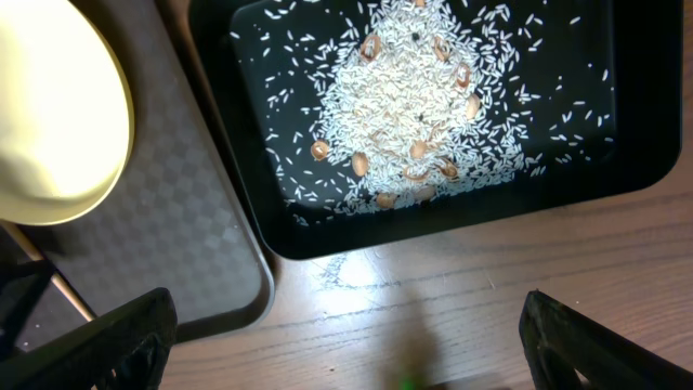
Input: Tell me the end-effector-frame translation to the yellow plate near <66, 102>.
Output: Left: 21.2 centimetres; up: 2.4 centimetres; forward: 19.7 centimetres
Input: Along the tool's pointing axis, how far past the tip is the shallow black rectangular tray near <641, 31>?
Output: Approximately 16.4 centimetres
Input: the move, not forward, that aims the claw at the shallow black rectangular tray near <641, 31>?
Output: Right: 18.2 centimetres; up: 7.2 centimetres
